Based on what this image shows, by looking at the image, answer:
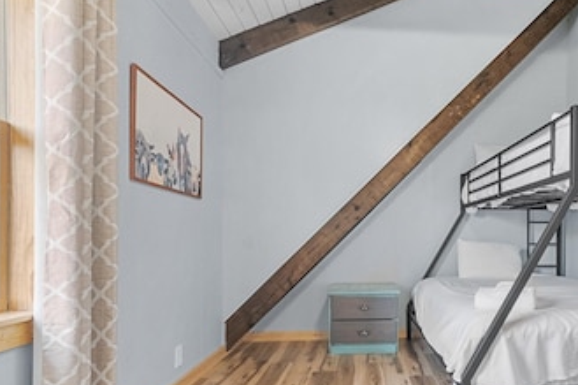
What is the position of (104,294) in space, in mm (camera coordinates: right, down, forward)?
(-673, 405, 1944)

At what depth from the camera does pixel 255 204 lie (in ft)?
13.5

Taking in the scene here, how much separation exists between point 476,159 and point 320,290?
71.1 inches

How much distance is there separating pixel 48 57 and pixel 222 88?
235 centimetres

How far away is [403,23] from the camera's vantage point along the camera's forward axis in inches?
161

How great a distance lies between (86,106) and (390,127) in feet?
8.77

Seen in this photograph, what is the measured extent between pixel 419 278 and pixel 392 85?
1704mm

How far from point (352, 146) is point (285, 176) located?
24.7 inches

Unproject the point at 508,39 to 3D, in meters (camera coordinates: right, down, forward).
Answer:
(1.88, -1.31, 3.79)

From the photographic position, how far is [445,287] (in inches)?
117

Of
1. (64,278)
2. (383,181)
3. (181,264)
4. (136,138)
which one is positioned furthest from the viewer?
(383,181)

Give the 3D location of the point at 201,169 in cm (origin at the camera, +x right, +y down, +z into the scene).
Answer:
(-55, -13, 345)

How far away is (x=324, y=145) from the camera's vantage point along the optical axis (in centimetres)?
409

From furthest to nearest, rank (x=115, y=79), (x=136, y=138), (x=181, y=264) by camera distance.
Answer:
(x=181, y=264), (x=136, y=138), (x=115, y=79)

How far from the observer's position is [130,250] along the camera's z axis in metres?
2.36

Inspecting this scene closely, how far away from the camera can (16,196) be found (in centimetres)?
179

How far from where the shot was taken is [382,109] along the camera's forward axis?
4045mm

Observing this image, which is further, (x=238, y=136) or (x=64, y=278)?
(x=238, y=136)

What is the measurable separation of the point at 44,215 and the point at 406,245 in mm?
2883

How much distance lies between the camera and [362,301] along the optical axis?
342cm

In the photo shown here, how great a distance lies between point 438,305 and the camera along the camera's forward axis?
256cm

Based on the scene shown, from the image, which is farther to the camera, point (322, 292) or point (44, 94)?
point (322, 292)

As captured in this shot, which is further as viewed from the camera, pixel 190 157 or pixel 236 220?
pixel 236 220
